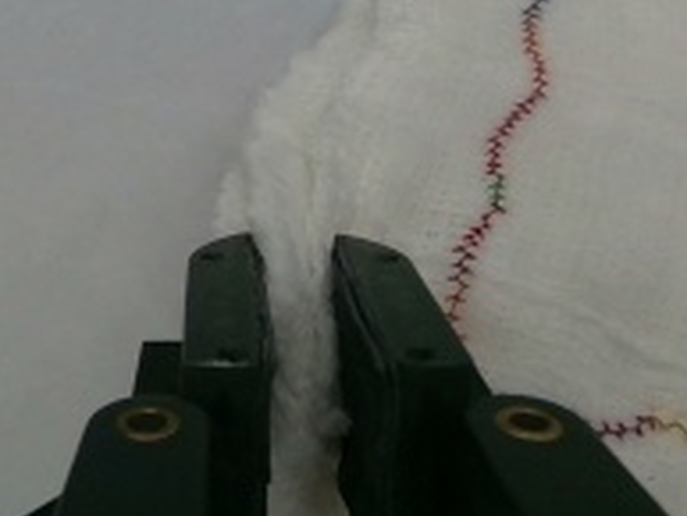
Q1. Looking at this photo, is point x=222, y=44 or point x=549, y=204 farther from where the picture was taken?
A1. point x=222, y=44

Q2. Find the distance between point x=425, y=389 and the camera.
A2. Around 7.5 centimetres.

Q3. Quick check: how far is point x=599, y=158 from point x=667, y=16?
A3. approx 5.1 centimetres

Q4. So how far is point x=549, y=204 from point x=425, y=389?
A4. About 5.0 centimetres apart.

Q5. I'm trying to figure out if point x=371, y=126 or point x=115, y=16 is closer to the camera. Which?
A5. That would be point x=371, y=126.

Q6. How distant is point x=371, y=126 from point x=115, y=16?
A6. Straight line: 7.9 centimetres.

Q7. Say the depth of point x=667, y=16.
A7. Roughly 15.7 centimetres from the viewpoint.

